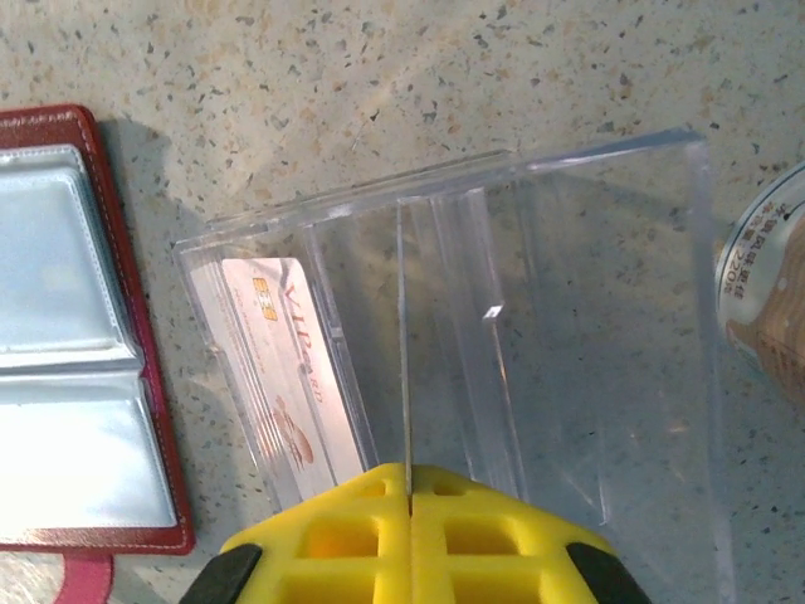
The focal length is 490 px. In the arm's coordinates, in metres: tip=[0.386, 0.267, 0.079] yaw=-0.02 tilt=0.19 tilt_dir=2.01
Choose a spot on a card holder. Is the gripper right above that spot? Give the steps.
Card holder: pixel (76, 341)
Where the gripper would land: (427, 361)
Gap right in the image ≈ -0.112 m
Gap up in the image ≈ 0.007 m
Image right, in the arm's axes = (cos(yaw), sin(yaw)) = (cos(-0.02), sin(-0.02)) = (1.000, -0.020)
Image up, in the arm's axes = (-sin(yaw), cos(yaw)) = (0.020, 1.000)
Move = gap right · image right + gap up · image up = -0.112 · (1.000, -0.020) + 0.007 · (0.020, 1.000) = (-0.112, 0.009) m
New position = tip + move = (0.386, 0.267) + (-0.112, 0.009) = (0.274, 0.276) m
Distance to move = √((-0.112)² + 0.009²) = 0.112 m
Lined up (within 0.02 m)? 0.112 ≥ 0.02, so no
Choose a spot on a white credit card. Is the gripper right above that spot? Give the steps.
White credit card: pixel (283, 365)
Where the gripper would land: (427, 361)
Gap right in the image ≈ -0.044 m
Gap up in the image ≈ 0.000 m
Image right, in the arm's axes = (cos(yaw), sin(yaw)) = (cos(-0.02), sin(-0.02)) = (1.000, -0.020)
Image up, in the arm's axes = (-sin(yaw), cos(yaw)) = (0.020, 1.000)
Move = gap right · image right + gap up · image up = -0.044 · (1.000, -0.020) + 0.000 · (0.020, 1.000) = (-0.044, 0.001) m
New position = tip + move = (0.386, 0.267) + (-0.044, 0.001) = (0.342, 0.268) m
Distance to move = √((-0.044)² + 0.001²) = 0.044 m
Lined up (within 0.02 m)? 0.044 ≥ 0.02, so no
